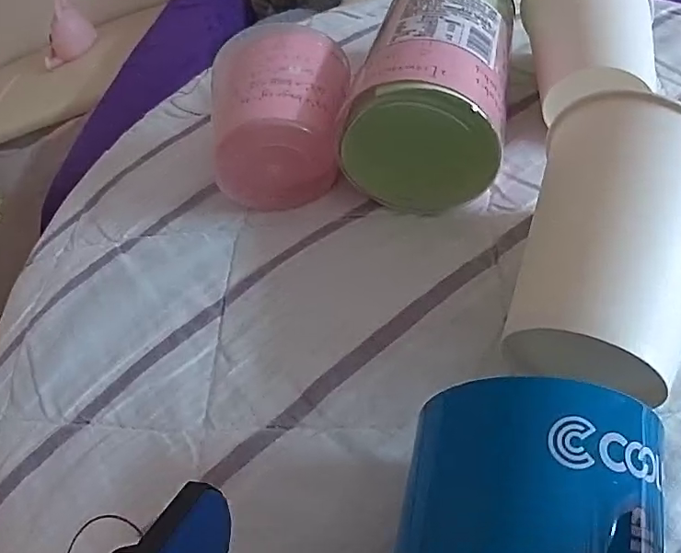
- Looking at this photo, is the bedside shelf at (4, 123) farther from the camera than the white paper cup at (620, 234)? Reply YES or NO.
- YES
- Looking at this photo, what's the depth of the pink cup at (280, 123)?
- 22.1 centimeters
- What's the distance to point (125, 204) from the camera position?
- 28.5 centimeters
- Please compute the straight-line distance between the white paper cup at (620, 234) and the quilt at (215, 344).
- 14.8 centimeters
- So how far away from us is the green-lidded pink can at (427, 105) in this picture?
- 19.7 centimeters
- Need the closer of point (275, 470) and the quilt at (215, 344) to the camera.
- point (275, 470)
